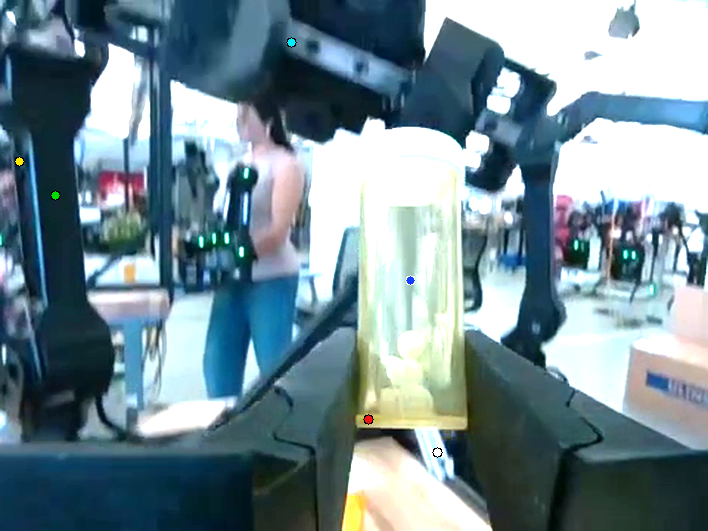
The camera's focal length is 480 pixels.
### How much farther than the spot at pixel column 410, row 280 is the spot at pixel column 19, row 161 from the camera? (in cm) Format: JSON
{"result_cm": 33.7}

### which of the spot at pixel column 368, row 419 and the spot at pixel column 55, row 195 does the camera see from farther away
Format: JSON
{"result": "spot at pixel column 55, row 195"}

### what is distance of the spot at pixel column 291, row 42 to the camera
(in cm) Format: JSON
{"result_cm": 20.1}

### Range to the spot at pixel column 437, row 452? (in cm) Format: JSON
{"result_cm": 52.2}

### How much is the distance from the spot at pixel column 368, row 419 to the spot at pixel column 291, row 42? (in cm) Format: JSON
{"result_cm": 16.5}

